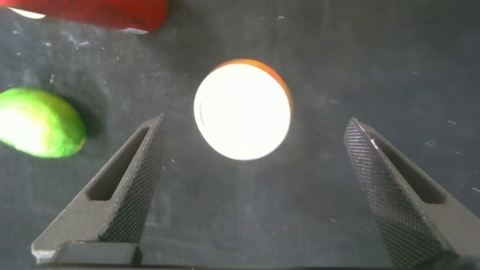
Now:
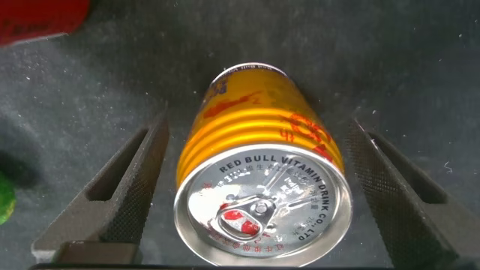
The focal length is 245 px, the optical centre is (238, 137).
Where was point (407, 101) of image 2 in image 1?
[357, 95]
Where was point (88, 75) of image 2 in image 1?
[153, 59]
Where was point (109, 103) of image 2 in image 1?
[161, 79]
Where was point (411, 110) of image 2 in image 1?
[360, 102]
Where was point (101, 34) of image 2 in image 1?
[167, 35]
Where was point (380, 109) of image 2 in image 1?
[338, 99]
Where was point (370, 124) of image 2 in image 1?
[332, 109]
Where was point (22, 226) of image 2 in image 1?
[78, 170]
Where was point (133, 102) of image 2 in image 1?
[176, 79]
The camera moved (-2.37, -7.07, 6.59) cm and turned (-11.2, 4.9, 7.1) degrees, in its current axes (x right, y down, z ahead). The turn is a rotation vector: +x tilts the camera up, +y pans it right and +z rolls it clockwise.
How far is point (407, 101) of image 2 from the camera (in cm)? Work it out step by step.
Same point in image 1: (357, 95)
Lens distortion: small
With the camera's turn undone = (357, 95) rotated by (11.2, -4.9, -7.1) degrees = (329, 32)
Parallax in x = 329 - 407 = -78 px
Pixels from centre = 329 - 238 = 91 px
Depth = (focal length * move right - pixels from centre * move ahead) / parallax = (245 * (-2.37) - 91 * 6.59) / (-78) = (-580.65 - 599.69) / (-78) = -1180.34 / (-78) = 15.1 cm
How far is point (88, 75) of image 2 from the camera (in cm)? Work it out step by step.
Same point in image 1: (153, 59)
Lens distortion: small
With the camera's turn undone = (153, 59) rotated by (11.2, -4.9, -7.1) degrees = (107, 12)
Parallax in y = 12 - 75 = -63 px
Pixels from centre = 12 - 137 = -125 px
Depth = (focal length * move down - pixels from centre * move ahead) / parallax = (245 * (-7.07) - (-125) * 6.59) / (-63) = (-1732.15 - (-823.75)) / (-63) = -908.4 / (-63) = 14.4 cm
